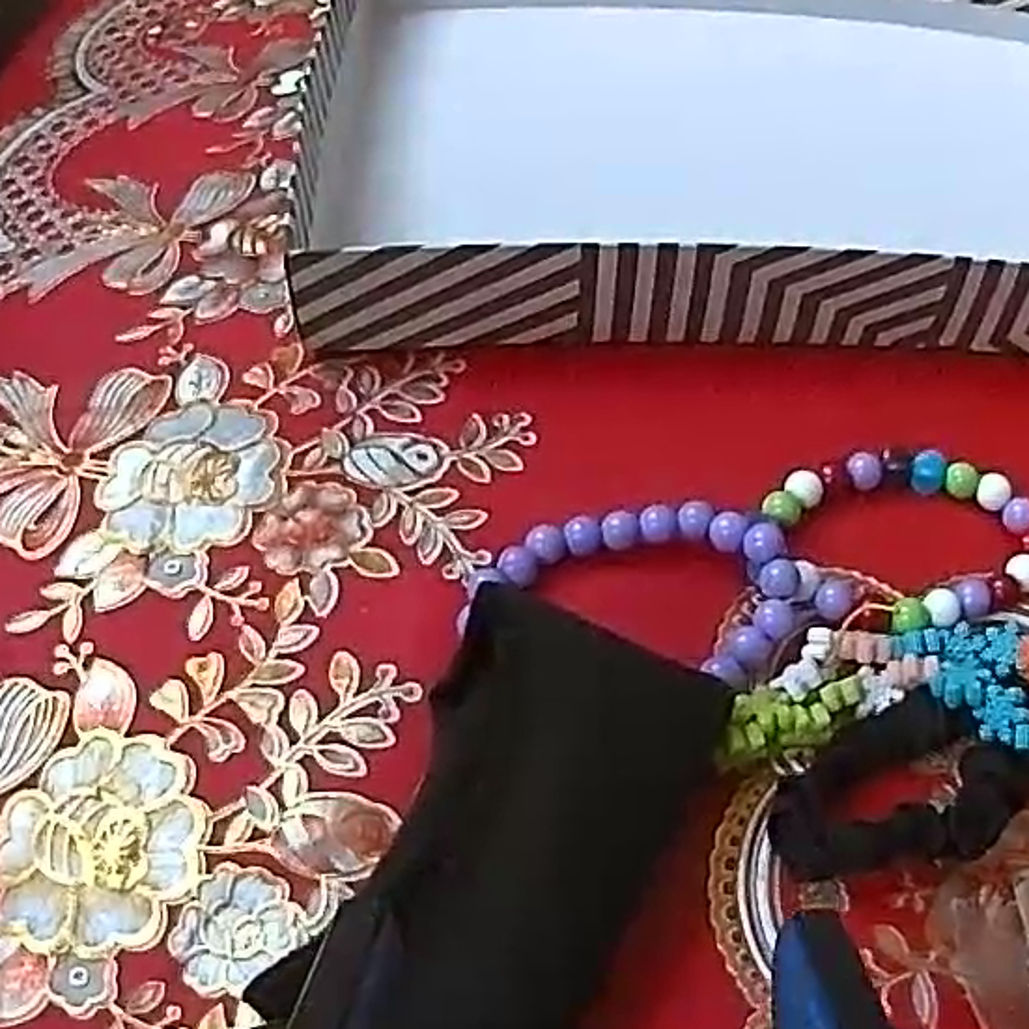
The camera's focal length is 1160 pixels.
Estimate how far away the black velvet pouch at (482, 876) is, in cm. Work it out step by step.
Real size ≈ 4.5 cm
Opposite edges: (394, 836), (618, 939)
Size in the image = √((618 − 394)² + (939 − 836)²) = 247 px
Depth = focal length × real size ÷ size in the image = 1160 × 4.5 ÷ 247 = 21.1 cm
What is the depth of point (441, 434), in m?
0.29
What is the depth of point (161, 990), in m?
0.22
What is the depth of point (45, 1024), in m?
0.21
